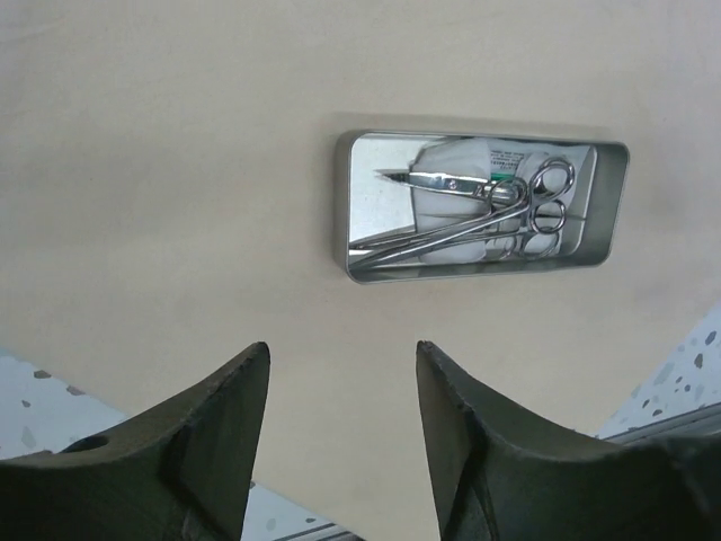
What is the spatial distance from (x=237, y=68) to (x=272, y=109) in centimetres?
2.7

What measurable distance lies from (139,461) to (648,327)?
0.445m

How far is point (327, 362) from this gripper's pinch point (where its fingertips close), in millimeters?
156

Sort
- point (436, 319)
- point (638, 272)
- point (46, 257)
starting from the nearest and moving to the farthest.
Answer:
point (46, 257) < point (436, 319) < point (638, 272)

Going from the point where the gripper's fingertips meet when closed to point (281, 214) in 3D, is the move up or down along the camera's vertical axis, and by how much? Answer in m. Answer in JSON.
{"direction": "up", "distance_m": 0.059}

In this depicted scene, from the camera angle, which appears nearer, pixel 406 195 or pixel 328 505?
pixel 406 195

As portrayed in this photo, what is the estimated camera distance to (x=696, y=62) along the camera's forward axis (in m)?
0.322

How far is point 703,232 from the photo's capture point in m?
0.383

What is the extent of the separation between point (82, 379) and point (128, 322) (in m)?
0.043

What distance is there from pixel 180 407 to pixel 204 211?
0.572 ft

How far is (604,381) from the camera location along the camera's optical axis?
15.73 inches

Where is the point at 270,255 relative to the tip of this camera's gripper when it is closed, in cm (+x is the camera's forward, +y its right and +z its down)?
(11.6, -5.0, -3.6)

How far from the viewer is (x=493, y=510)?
67mm

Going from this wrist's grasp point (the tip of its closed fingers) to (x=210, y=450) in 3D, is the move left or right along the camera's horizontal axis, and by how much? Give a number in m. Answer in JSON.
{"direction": "left", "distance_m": 0.024}

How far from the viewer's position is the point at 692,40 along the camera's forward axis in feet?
1.031

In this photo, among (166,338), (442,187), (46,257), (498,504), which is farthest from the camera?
(442,187)

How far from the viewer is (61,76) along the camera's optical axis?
206 millimetres

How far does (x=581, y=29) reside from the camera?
0.931 ft

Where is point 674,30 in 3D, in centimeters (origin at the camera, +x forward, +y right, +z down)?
(30.7, 21.6, -17.2)

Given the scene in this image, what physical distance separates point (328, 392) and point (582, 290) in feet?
0.720

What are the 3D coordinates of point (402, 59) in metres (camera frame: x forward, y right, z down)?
(0.254, 0.020, -0.125)

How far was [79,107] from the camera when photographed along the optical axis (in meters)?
0.212

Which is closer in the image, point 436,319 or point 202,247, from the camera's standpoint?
point 202,247

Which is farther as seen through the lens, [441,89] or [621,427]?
[621,427]

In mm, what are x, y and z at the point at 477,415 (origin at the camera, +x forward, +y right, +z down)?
(86, 21, 28)

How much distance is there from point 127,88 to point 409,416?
0.279 metres

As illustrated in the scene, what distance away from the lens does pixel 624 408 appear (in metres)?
0.424
